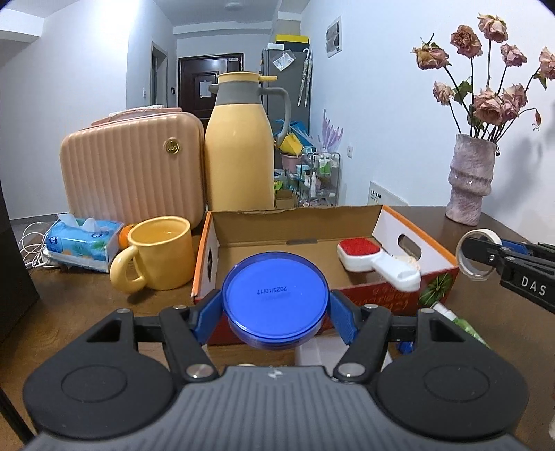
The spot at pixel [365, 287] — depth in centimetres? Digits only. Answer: 24.9
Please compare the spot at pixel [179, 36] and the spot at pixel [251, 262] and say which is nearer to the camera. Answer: spot at pixel [251, 262]
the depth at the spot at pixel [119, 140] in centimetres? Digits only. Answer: 38.5
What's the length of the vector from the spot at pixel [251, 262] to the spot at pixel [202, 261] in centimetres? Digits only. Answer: 13.8
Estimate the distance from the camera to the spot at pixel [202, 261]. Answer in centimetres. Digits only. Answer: 28.9
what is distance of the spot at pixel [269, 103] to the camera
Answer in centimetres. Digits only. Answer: 271.5
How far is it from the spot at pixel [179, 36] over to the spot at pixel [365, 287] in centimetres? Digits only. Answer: 501.3
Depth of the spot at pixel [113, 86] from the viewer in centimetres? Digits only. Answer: 193.3
